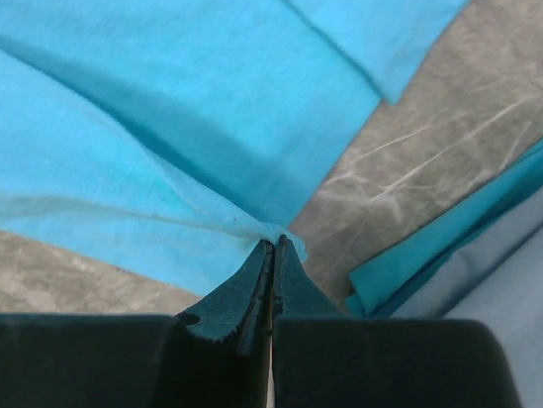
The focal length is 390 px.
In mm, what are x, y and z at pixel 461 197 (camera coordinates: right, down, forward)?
(109, -4, 217)

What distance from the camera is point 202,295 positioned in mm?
202

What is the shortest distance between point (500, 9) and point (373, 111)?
0.08 meters

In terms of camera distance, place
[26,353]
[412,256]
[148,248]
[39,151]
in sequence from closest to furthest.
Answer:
[26,353]
[39,151]
[148,248]
[412,256]

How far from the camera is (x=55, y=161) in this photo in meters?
0.16

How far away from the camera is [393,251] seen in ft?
0.69

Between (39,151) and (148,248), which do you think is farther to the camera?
(148,248)

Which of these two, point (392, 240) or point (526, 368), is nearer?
point (526, 368)

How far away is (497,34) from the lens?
18.8 cm

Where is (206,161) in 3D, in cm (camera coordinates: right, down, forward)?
(-3.0, -2.0, 18.3)

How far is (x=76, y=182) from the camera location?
16.6 centimetres

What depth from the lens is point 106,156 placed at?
167mm

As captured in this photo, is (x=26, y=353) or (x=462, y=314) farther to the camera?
(x=462, y=314)

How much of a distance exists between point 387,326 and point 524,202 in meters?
0.18

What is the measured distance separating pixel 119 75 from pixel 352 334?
0.16m

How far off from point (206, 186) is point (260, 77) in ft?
0.18

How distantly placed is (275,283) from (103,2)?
0.431 feet

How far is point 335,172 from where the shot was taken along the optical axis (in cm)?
19.7

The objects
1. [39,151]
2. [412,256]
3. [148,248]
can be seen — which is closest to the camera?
[39,151]

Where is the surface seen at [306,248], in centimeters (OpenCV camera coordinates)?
(1.9, 2.4, 20.9)

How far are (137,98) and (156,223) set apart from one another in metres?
0.06

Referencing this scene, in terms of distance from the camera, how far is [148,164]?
168 millimetres

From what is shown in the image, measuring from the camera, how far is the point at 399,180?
0.21 m
